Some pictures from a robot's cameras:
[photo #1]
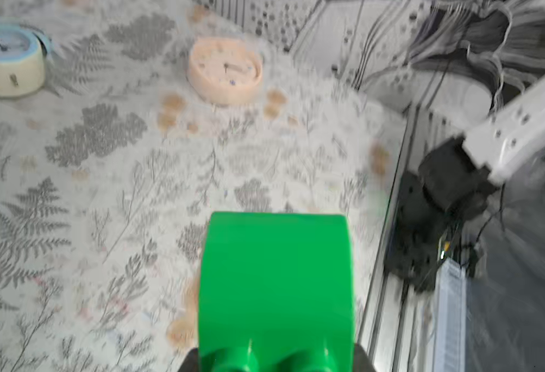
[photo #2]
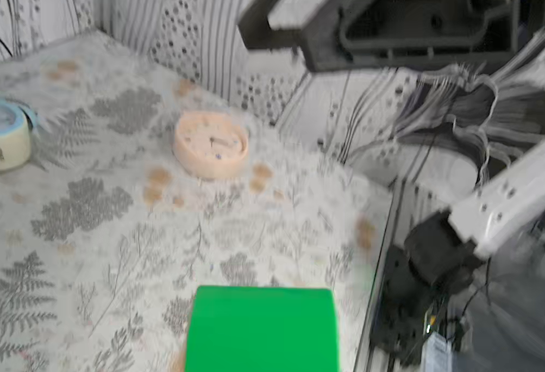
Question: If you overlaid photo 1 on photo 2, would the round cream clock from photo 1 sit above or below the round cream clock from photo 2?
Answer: Above

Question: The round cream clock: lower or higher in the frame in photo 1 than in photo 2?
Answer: Higher

